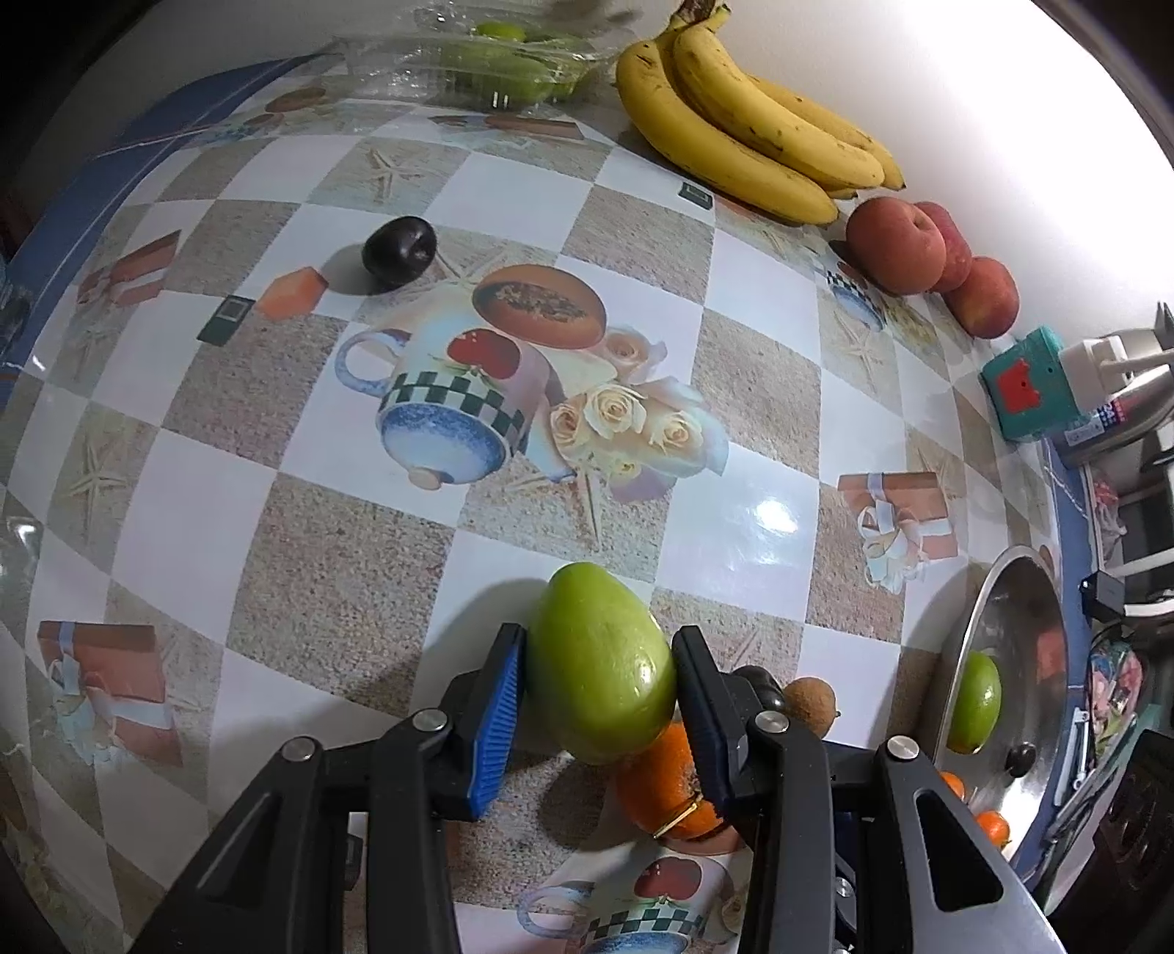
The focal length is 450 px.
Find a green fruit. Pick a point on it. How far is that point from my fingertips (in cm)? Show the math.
Where the fingertips would meet: pixel (593, 634), depth ~ 13.1 cm
Green fruit: pixel (601, 677), depth ~ 10.2 cm
Forward = object depth - fingertip depth = 10.2 - 13.1 = -2.9 cm
Right of the fingertips ~ 0.2 cm
Down from the fingertips ~ 0.3 cm
Distance = sqrt(forward**2 + right**2 + down**2) = sqrt((-2.9)**2 + 0.2**2 + 0.3**2) = 2.9 cm
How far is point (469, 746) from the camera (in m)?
0.071
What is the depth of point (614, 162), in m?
0.197
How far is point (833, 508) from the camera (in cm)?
17.8
